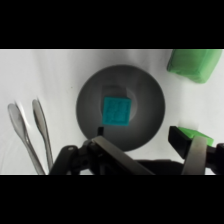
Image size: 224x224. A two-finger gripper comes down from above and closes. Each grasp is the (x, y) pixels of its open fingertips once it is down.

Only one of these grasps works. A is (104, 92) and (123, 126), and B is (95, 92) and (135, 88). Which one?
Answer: A

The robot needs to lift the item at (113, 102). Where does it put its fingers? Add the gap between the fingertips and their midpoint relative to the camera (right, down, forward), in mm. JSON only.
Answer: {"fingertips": [[98, 107], [132, 110]], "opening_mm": 76, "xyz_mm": [6, -9, 268]}

